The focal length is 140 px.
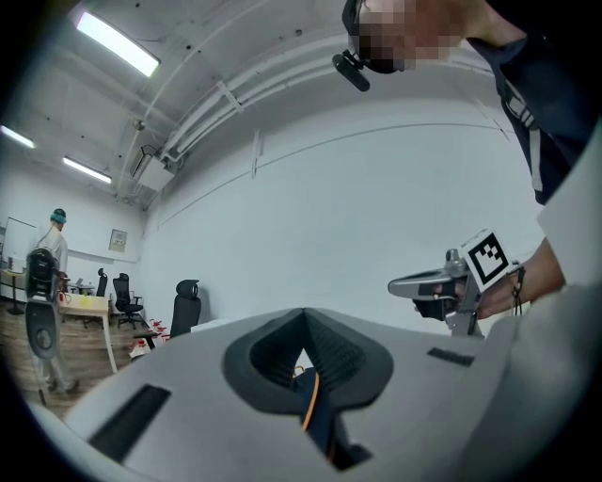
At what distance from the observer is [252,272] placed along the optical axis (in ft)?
3.209

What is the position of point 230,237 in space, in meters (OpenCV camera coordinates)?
(-0.597, -0.018, 1.141)

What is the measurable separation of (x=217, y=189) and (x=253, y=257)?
38.85 inches

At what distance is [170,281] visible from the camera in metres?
1.532

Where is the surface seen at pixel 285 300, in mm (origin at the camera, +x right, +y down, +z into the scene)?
(-95, 379, 837)

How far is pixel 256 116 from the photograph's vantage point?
5.041 feet

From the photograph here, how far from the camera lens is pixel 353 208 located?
0.796 metres

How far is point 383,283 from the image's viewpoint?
0.654m

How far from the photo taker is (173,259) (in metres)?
1.582

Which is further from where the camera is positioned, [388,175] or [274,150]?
[274,150]

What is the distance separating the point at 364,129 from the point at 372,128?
66 mm

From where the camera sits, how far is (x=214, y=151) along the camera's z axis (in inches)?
68.57

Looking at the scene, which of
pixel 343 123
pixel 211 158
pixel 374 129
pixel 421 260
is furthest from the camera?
pixel 211 158

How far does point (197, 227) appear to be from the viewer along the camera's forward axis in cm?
143.0

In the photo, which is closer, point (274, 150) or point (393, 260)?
point (393, 260)

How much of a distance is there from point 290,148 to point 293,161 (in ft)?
0.559

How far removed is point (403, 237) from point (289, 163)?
97.0 centimetres

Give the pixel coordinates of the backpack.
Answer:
(318,413)
